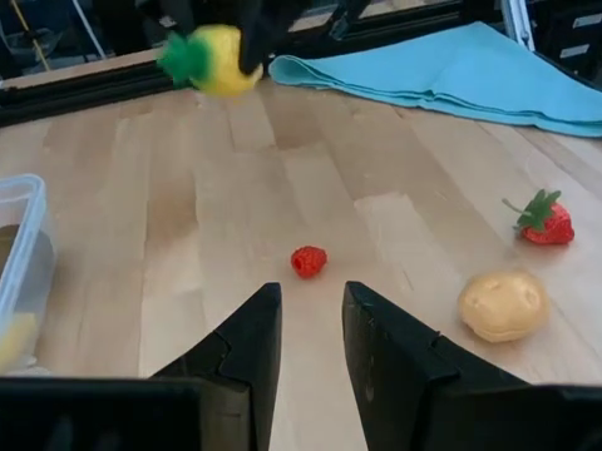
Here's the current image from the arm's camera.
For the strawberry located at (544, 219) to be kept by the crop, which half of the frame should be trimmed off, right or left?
left

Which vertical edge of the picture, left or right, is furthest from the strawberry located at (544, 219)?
left

